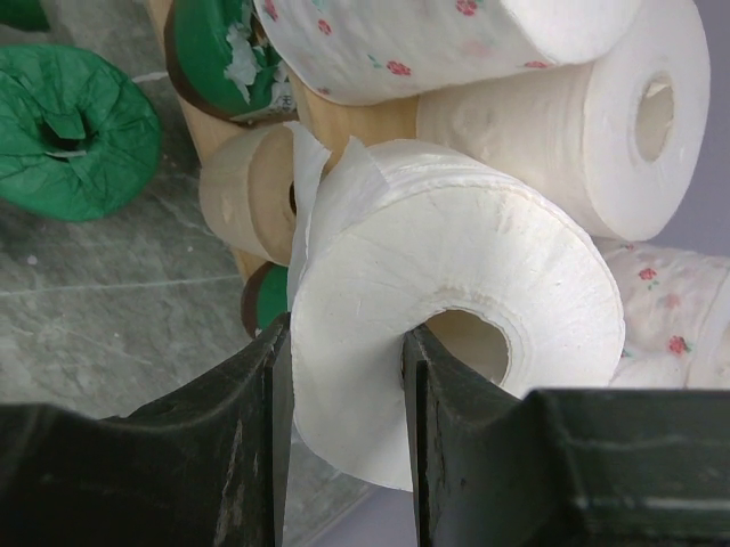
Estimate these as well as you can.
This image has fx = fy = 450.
Prompt: What's the z-distance of the plain white roll at (491, 261) from the camera? Roughly is fine. Reply in plain English.
Response: Looking through the camera, the plain white roll at (491, 261) is about 12 centimeters away.

Prompt: What's the z-distance of the point at (386, 385) from the camera? Roughly is fine. Reply in plain English.
Response: Looking through the camera, the point at (386, 385) is about 14 centimeters away.

Prompt: What's the z-distance of the point at (334, 377) from the camera? Roughly is fine. Reply in plain English.
Response: Looking through the camera, the point at (334, 377) is about 13 centimeters away.

Prompt: What's the z-distance of the stacked rolls at (593, 127) from the camera? Roughly is fine. Reply in plain English.
Response: Looking through the camera, the stacked rolls at (593, 127) is about 17 centimeters away.

